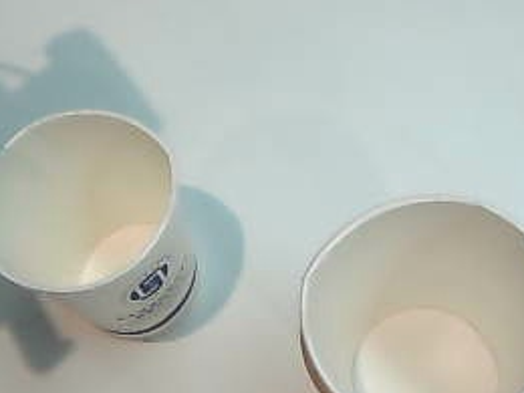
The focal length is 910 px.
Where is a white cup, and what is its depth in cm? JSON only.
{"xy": [77, 216], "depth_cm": 38.1}
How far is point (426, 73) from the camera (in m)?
0.415
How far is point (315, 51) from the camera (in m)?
0.431
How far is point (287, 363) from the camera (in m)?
0.373
